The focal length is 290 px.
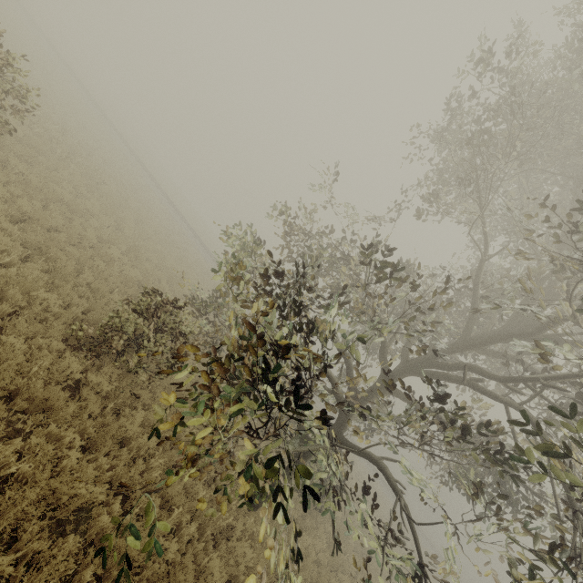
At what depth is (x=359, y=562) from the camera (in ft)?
44.8

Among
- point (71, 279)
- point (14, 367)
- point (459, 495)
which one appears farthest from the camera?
point (459, 495)

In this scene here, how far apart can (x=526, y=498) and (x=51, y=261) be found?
14234mm

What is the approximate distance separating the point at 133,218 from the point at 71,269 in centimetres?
1053

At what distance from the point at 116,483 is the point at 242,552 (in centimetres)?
373

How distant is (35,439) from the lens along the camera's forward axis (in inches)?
193

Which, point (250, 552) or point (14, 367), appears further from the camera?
point (250, 552)

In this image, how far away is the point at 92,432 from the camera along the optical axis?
579 cm

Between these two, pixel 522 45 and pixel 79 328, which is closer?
pixel 79 328

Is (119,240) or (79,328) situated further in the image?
(119,240)

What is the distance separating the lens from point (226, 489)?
3.82 metres

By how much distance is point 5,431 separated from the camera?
493cm

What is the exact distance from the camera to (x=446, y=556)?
386 centimetres

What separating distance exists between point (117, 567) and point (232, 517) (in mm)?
3139

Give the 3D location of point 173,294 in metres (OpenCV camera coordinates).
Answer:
(-6.15, 0.17, 15.19)

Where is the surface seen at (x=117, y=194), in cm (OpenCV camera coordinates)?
(-1073, -597, 1794)

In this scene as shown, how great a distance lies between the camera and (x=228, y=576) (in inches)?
274

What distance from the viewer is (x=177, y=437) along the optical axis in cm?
840

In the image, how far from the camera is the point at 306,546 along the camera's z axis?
1053 cm

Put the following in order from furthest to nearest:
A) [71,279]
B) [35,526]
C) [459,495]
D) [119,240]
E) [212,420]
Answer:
1. [459,495]
2. [119,240]
3. [71,279]
4. [35,526]
5. [212,420]

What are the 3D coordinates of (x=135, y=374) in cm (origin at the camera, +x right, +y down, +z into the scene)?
(-445, 237, 830)

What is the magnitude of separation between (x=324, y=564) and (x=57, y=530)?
33.4ft
